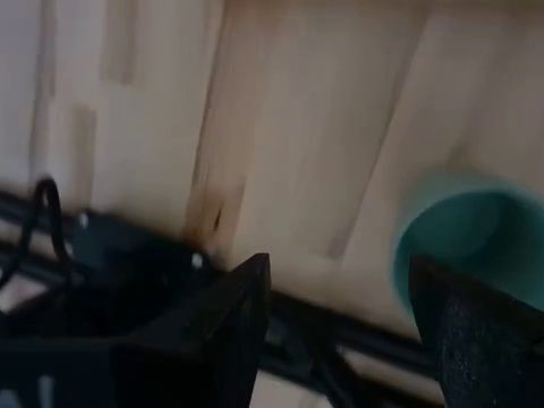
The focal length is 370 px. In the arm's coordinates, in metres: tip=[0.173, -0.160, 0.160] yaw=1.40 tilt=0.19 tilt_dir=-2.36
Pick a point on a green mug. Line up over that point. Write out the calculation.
Green mug: pixel (490, 249)
Where the gripper would land: (360, 177)
Offset right in the picture ≈ 0.098 m
Offset up in the picture ≈ -0.053 m
Picture right, in the arm's axes = (cos(yaw), sin(yaw)) = (cos(1.40), sin(1.40)) = (0.170, 0.985)
Picture up, in the arm's axes = (-sin(yaw), cos(yaw)) = (-0.985, 0.170)
Move = offset right × picture right + offset up × picture up = 0.098 × (0.170, 0.985) + (-0.053) × (-0.985, 0.170) = (0.069, 0.088) m
Target = tip + move = (0.173, -0.160) + (0.069, 0.088) = (0.242, -0.072) m
Length of the move = √(0.069² + 0.088²) = 0.112 m
Already lined up (within 0.02 m)? 0.112 ≥ 0.02, so no
